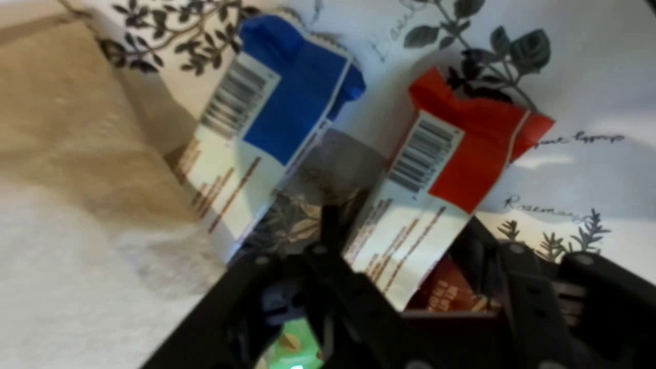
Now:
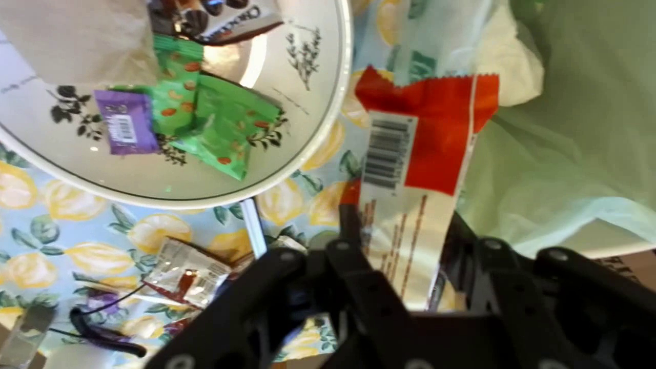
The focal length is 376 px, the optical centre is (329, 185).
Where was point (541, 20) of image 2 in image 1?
out of view
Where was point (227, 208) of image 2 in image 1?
out of view
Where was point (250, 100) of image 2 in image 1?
hidden
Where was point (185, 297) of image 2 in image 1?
out of view
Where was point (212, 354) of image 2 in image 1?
on the gripper
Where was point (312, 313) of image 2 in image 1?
on the gripper
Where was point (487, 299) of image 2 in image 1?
on the gripper
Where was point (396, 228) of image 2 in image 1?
moved
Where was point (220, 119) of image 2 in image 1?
out of view
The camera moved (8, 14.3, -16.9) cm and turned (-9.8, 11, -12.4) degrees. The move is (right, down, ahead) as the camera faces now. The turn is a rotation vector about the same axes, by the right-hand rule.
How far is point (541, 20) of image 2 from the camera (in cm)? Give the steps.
Same point in image 1: out of view, so can't triangulate
Estimated depth ~ 34.0 cm
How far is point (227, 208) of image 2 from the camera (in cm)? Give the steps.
Same point in image 1: out of view, so can't triangulate
Estimated depth ~ 49.9 cm
